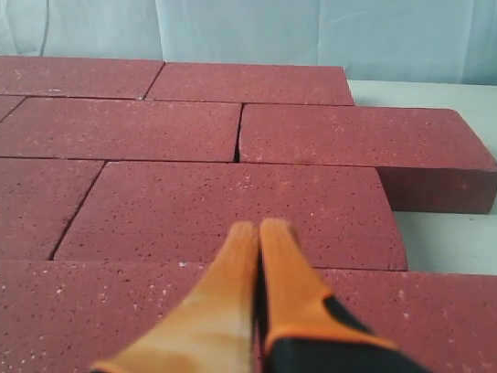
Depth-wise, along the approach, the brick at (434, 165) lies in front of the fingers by 265 mm.
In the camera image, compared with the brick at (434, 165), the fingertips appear lower.
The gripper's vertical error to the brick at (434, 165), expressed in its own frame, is 95 mm down.
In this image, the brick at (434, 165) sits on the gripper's right.
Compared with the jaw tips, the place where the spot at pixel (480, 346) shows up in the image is lower.
